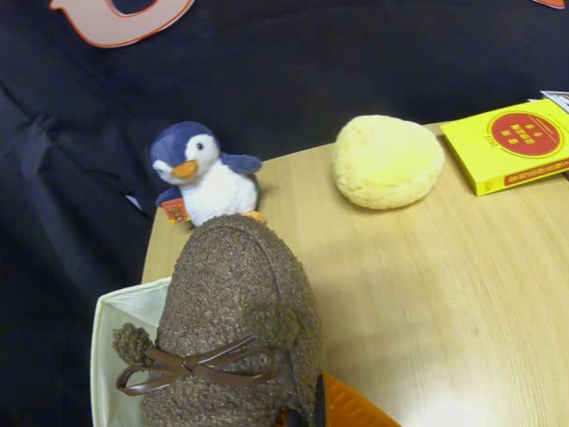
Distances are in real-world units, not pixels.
Query: What distance separates the point at x=341, y=86 from the point at x=294, y=73? Use a full sentence.
Result: The real-world distance between the point at x=341, y=86 and the point at x=294, y=73 is approximately 0.098 meters.
Query: What distance separates the point at x=325, y=400 from the point at x=166, y=177? Use a full sentence.
Result: The real-world distance between the point at x=325, y=400 and the point at x=166, y=177 is approximately 0.403 meters.
Query: What distance separates the point at x=272, y=396 from the point at x=222, y=43? Use a full sentence.
Result: The real-world distance between the point at x=272, y=396 and the point at x=222, y=43 is approximately 0.617 meters.
Query: How far does the camera sit from the point at x=341, y=86? Use a full sentence.
Result: From where the picture was taken, the point at x=341, y=86 is about 0.568 meters away.
Query: What's the camera depth reading for the point at x=272, y=396? Use a full sentence.
Result: The picture puts the point at x=272, y=396 at a depth of 0.096 meters.
Query: Which is the closer of the two, the point at x=500, y=405 or the point at x=294, y=73? Use a full sentence.
Result: Of the point at x=500, y=405 and the point at x=294, y=73, the camera is closer to the point at x=500, y=405.
Query: How far from the camera would you say the point at x=325, y=400 is? Use a full sentence.
Result: The point at x=325, y=400 is at a depth of 0.102 meters.
Query: Estimate depth: the point at x=166, y=177. Use a full sentence.
Result: The point at x=166, y=177 sits 0.424 meters from the camera.
